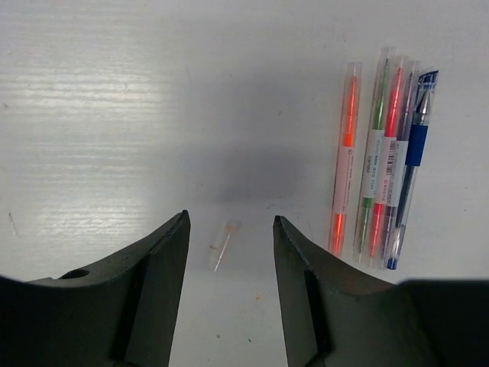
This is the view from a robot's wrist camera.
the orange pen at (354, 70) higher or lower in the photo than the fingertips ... Higher.
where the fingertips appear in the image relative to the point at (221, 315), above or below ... Above.
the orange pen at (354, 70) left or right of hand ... Right.
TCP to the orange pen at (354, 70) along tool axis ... 0.103 metres.
